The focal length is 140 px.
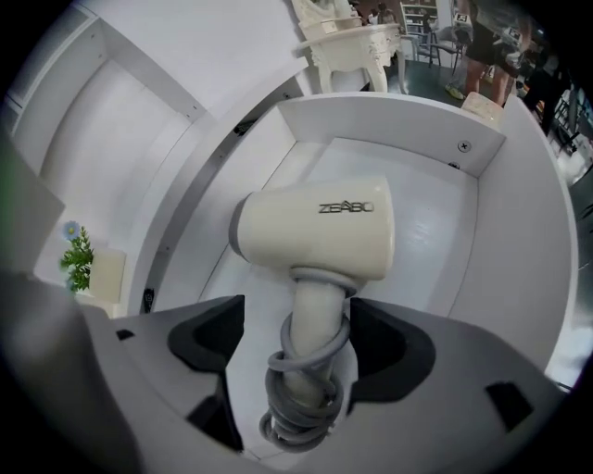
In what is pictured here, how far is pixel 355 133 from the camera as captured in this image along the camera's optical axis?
6.44 inches

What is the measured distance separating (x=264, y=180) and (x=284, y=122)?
0.365ft

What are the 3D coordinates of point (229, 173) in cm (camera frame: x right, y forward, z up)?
(-9.8, 18.5, 8.7)

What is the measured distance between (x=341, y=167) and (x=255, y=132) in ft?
0.46

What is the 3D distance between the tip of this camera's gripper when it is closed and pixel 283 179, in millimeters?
191

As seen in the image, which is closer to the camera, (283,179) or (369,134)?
(369,134)

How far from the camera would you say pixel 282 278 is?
0.479ft

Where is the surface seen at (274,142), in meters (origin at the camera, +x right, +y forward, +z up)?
(-0.037, 0.217, 0.158)

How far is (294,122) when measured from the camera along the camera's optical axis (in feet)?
0.67

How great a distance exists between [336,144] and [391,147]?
0.08 m

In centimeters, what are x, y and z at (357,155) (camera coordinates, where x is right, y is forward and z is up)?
(8.0, 16.1, 10.1)

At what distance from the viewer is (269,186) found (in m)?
0.24

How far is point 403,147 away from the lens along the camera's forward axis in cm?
13.4

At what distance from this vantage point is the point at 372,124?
135 millimetres

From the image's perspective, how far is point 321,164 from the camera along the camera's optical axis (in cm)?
18.3

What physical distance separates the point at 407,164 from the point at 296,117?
0.18 meters

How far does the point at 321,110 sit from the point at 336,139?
48 millimetres

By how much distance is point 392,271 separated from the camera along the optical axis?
0.347 ft

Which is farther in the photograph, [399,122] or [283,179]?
[283,179]

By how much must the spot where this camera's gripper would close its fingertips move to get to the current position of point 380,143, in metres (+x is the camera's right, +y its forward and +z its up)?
(0.119, 0.045, 0.174)

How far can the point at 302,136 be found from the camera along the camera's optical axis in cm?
22.8

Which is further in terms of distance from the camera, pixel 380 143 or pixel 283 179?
pixel 283 179

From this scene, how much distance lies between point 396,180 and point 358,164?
0.05 meters
